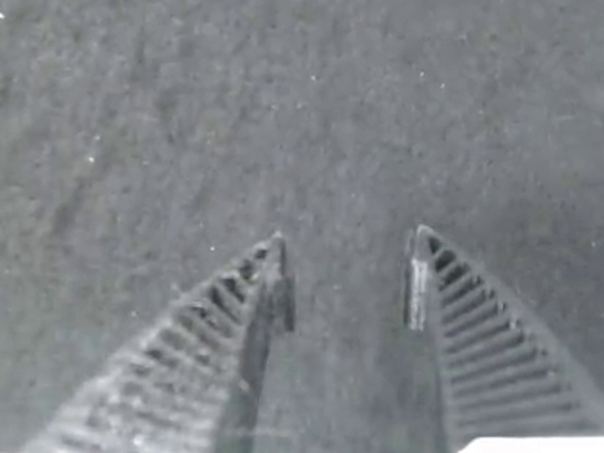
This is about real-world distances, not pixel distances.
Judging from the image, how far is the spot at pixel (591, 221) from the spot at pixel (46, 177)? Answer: 13.2 cm.
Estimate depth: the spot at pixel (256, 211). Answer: 16.2 cm.
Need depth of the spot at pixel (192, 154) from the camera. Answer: 16.6 cm.
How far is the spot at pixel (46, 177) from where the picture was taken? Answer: 17.1 cm.
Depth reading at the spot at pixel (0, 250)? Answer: 17.1 cm.
